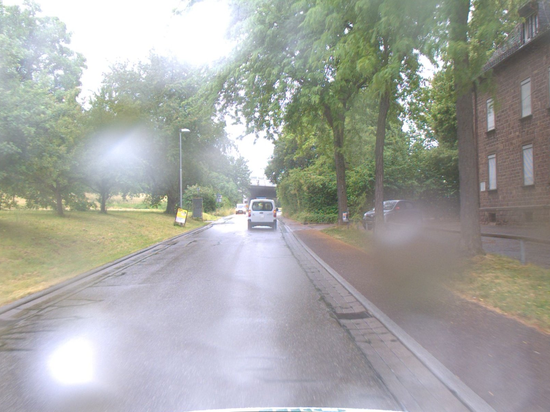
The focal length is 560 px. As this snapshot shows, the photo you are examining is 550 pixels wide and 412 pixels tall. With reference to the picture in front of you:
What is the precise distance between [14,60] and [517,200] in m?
24.3

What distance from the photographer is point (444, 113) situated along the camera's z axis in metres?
40.9

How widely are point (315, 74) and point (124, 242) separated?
9.20 m

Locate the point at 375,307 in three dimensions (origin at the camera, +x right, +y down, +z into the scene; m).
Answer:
(1.47, 1.41, 8.09)

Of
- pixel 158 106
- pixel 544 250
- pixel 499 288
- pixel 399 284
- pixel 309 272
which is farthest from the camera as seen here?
pixel 158 106

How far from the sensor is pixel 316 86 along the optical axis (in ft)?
56.8

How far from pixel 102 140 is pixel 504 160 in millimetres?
21979

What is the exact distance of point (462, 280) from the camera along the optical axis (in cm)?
949

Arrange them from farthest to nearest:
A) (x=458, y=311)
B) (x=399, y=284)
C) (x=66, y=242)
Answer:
(x=66, y=242)
(x=399, y=284)
(x=458, y=311)

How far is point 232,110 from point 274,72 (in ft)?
53.8

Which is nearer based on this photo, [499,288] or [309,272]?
[499,288]

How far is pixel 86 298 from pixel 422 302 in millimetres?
5392

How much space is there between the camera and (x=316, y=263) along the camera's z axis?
14158 millimetres

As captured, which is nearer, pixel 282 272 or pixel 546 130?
pixel 282 272

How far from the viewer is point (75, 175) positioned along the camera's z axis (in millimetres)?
23354

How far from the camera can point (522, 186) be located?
28.3 meters

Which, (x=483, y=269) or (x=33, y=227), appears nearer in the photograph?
(x=483, y=269)

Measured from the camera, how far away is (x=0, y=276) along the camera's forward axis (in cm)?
1097

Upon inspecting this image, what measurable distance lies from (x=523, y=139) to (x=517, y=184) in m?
2.24

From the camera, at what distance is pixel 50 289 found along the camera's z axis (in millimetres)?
10369

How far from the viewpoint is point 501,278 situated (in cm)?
924

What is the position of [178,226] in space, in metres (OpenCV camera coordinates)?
(-6.08, 1.21, 34.93)

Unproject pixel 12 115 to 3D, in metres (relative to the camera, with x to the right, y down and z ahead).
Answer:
(-6.81, -2.25, 14.39)
